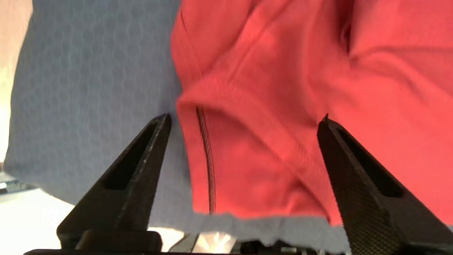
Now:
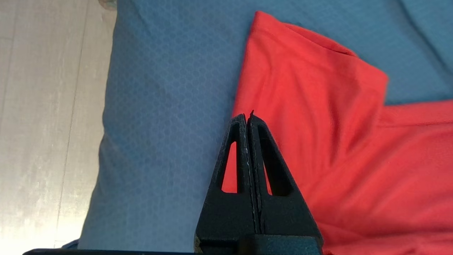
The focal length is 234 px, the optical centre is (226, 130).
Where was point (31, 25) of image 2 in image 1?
out of view
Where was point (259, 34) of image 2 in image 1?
out of view
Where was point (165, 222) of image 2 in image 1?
[133, 81]
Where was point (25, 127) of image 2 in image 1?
out of view
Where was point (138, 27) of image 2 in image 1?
out of view
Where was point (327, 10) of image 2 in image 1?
out of view
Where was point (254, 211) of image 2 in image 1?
on the gripper
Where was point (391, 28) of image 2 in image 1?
out of view
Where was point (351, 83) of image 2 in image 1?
out of view
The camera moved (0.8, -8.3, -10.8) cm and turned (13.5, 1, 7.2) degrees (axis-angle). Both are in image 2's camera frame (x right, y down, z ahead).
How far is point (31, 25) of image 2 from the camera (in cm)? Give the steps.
Match in image 1: out of view, so can't triangulate
Depth ≈ 75.8 cm
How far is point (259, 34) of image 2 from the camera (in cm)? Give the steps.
Match in image 1: out of view, so can't triangulate
Depth ≈ 22.7 cm
